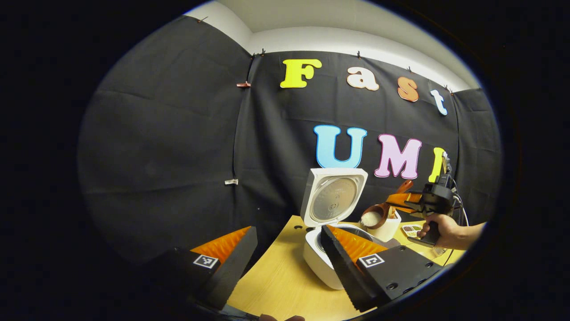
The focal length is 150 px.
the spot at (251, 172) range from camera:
93.0 cm.
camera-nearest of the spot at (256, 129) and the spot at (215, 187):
The spot at (215, 187).
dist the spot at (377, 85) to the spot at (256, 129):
93.9 cm.
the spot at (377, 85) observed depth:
70.7 cm.
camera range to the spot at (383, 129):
73.2 cm.
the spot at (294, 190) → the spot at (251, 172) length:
31.2 cm.
